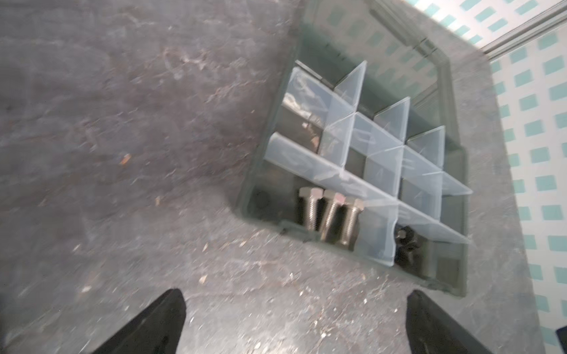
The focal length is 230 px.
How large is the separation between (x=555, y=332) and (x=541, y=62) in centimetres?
55.6

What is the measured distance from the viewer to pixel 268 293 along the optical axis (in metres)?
0.216

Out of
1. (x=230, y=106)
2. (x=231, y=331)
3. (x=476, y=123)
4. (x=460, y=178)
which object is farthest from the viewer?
(x=476, y=123)

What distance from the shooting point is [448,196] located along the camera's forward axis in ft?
1.069

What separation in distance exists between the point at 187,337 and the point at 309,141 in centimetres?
20.9

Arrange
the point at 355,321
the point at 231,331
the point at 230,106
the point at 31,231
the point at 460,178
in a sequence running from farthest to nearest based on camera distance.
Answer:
1. the point at 460,178
2. the point at 355,321
3. the point at 230,106
4. the point at 231,331
5. the point at 31,231

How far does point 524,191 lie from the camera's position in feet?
1.648

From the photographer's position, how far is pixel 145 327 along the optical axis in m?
0.079

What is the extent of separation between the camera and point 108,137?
0.605 ft

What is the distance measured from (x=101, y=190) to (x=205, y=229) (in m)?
0.081

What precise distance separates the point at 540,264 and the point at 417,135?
1.522 feet

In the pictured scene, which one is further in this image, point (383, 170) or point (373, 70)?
point (373, 70)

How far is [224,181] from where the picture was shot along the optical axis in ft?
0.710

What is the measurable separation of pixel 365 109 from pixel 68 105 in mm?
308

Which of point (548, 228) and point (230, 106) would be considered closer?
point (230, 106)

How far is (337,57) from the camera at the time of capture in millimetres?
251

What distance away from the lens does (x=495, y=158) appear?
47.0cm

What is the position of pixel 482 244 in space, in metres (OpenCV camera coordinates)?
(0.361, 0.115, 0.392)

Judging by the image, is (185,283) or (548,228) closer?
(185,283)

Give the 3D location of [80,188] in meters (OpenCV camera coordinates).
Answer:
(-0.150, 0.008, 0.172)

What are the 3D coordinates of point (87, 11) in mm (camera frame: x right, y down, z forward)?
(-163, -129, 193)

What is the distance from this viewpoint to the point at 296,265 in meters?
0.233

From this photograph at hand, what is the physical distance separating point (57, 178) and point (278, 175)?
17.3 cm
